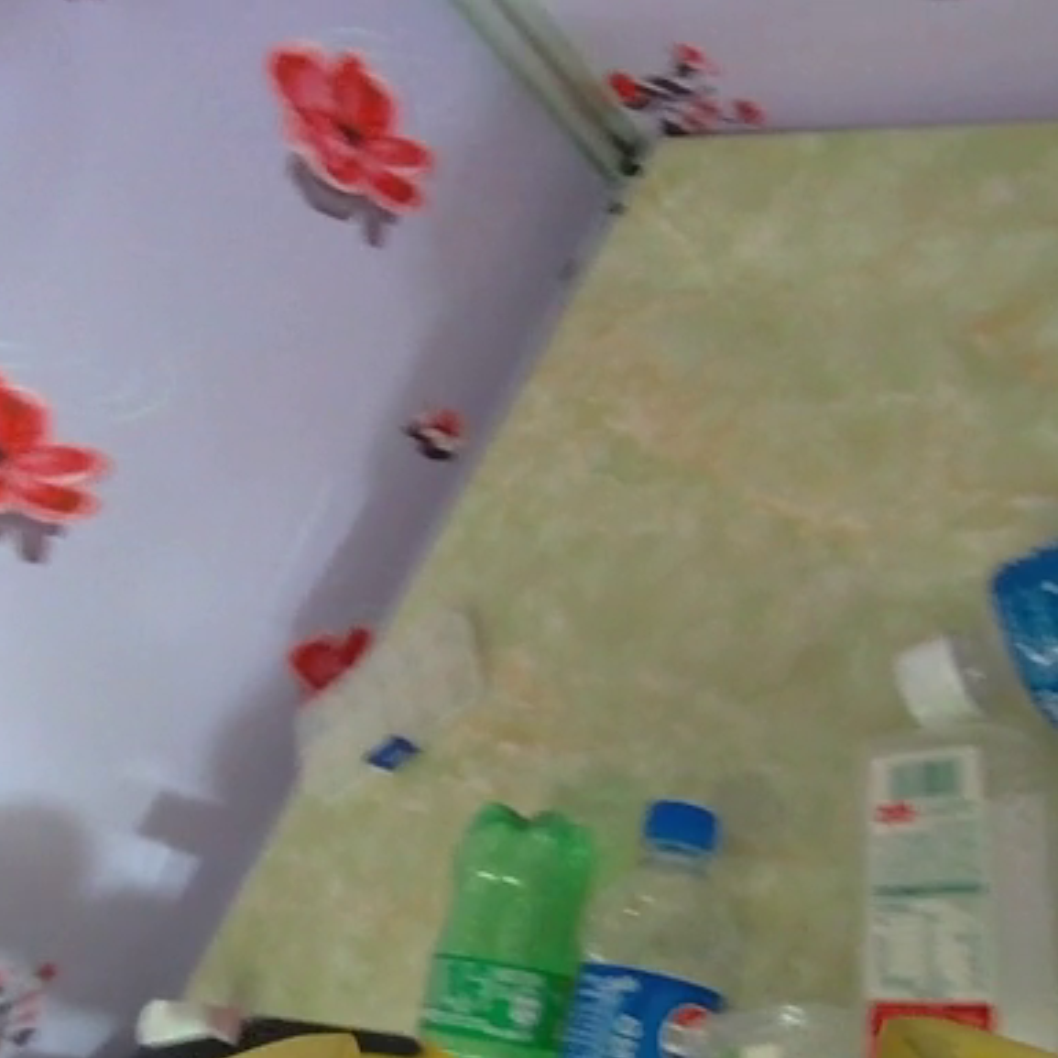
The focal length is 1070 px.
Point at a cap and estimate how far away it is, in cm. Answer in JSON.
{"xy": [930, 671], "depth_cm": 37.9}
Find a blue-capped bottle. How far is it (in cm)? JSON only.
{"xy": [660, 932], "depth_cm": 40.7}
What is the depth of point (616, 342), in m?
0.628
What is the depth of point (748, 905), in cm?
43.9
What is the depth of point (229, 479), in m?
0.646
